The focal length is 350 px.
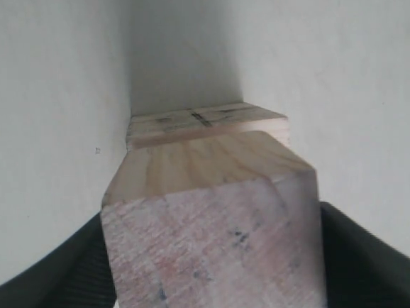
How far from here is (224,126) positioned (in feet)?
0.531

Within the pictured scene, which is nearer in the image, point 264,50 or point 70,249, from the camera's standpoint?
point 70,249

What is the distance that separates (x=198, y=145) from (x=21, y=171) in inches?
5.89

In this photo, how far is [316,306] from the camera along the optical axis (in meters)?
0.103

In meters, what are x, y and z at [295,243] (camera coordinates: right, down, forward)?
(0.025, 0.025, 0.100)

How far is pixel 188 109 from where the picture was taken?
0.233 metres

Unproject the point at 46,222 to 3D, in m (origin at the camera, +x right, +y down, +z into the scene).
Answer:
(-0.106, 0.045, 0.241)

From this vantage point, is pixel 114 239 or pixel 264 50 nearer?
pixel 114 239

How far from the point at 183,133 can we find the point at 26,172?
13.0cm

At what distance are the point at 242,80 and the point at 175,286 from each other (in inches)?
6.62

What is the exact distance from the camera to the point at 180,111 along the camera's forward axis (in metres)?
0.229

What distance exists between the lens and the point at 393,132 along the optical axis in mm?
267

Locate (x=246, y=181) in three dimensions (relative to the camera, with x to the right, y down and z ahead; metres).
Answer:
(0.011, 0.008, 0.095)

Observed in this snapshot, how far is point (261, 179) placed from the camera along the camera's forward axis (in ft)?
0.315

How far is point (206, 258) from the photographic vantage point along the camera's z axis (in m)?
0.096

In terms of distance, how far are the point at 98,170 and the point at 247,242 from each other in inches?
6.42

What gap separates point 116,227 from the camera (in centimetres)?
9.1

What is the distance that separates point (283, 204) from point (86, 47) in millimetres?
173

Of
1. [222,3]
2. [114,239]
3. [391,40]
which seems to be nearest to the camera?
[114,239]

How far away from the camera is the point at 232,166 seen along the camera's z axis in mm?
108

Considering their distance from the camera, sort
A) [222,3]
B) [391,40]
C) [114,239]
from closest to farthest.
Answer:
[114,239]
[222,3]
[391,40]

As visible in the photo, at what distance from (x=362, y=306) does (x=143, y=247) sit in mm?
55
